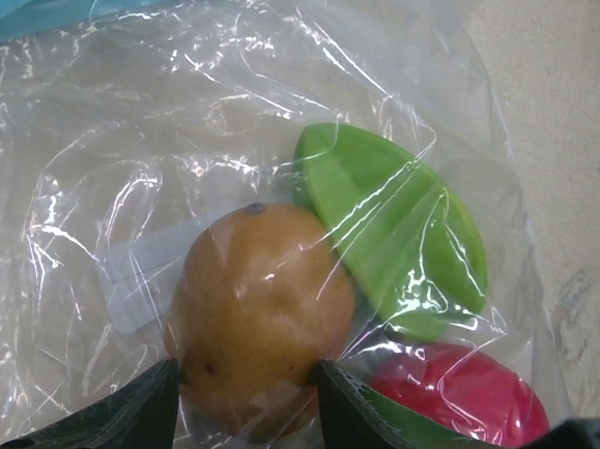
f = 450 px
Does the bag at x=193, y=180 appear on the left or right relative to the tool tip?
left
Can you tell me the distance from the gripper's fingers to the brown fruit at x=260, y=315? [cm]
2.3
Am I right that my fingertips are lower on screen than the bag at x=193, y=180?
yes
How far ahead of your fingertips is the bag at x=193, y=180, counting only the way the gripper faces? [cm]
8.0
